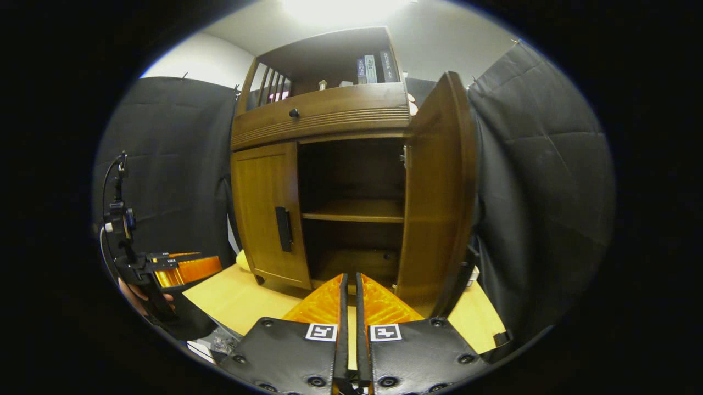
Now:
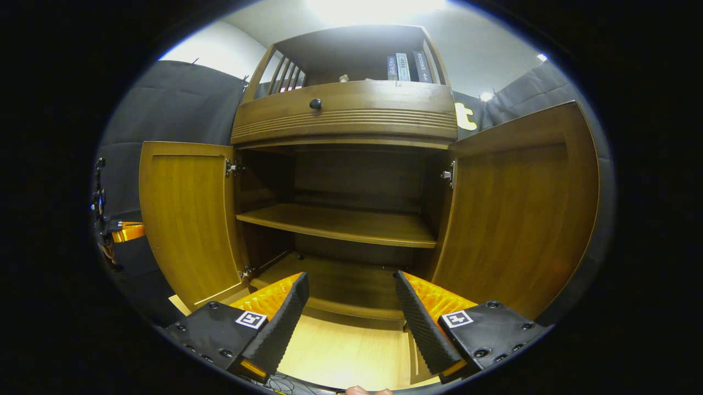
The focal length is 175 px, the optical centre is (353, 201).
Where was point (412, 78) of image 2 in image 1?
[378, 77]
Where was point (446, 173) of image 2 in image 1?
[402, 157]
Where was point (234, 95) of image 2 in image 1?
[228, 105]
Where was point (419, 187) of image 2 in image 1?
[400, 174]
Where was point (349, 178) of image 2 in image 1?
[336, 170]
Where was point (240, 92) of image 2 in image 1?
[233, 101]
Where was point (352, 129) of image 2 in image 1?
[323, 130]
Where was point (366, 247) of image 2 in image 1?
[358, 232]
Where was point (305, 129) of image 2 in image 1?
[288, 133]
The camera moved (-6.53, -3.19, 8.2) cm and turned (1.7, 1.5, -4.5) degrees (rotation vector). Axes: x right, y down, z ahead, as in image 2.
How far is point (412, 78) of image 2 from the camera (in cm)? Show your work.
Match in image 1: (378, 77)
Lens distortion: too large to triangulate
Depth: about 38.5 cm
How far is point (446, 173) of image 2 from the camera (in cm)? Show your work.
Match in image 1: (402, 157)
Lens distortion: too large to triangulate
Depth: about 28.5 cm
